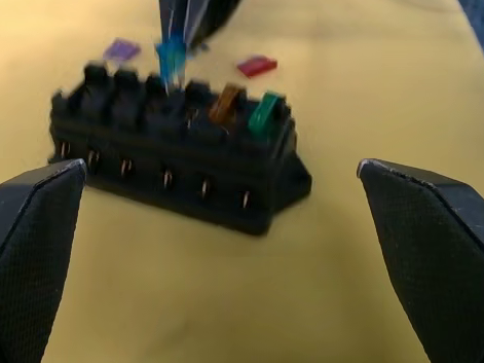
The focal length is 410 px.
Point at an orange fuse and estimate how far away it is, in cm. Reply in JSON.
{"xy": [224, 102], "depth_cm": 14.9}
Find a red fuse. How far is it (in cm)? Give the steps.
Location: (257, 67)
Edge pixels: (240, 71), (273, 59)
Size in pixels = sqrt((273 - 240)^2 + (71 - 59)^2) = 35 px
Real size: about 2.1 cm
Depth = focal length * real size / size in pixels = 410 * 2.1 / 35 = 24.6 cm
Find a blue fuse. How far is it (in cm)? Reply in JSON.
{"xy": [170, 61], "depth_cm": 14.3}
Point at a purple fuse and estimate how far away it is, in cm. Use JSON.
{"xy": [121, 49], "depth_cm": 25.6}
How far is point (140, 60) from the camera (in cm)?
24.9
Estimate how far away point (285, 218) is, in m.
0.156
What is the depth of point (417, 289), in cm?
7.6
